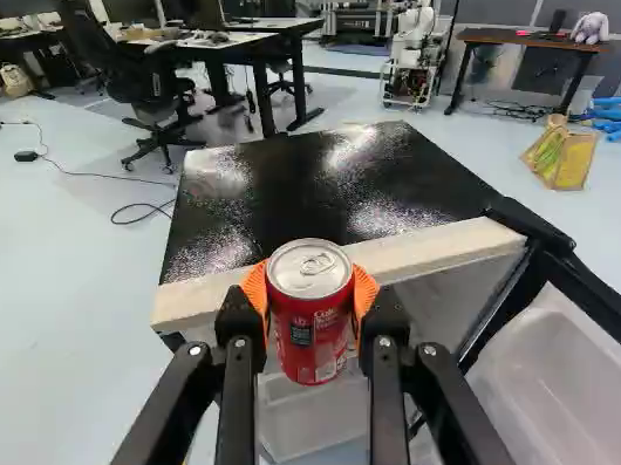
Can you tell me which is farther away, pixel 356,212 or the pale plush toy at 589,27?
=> the pale plush toy at 589,27
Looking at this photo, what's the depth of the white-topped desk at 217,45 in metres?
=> 1.70 m
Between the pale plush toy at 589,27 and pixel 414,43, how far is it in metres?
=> 1.24 m
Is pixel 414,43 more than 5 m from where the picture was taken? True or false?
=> false
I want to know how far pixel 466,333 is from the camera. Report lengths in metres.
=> 0.49 m
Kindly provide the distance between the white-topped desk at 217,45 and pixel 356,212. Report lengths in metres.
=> 1.85 m
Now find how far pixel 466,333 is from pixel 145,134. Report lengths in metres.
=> 3.10 m
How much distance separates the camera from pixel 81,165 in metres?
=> 2.26 m
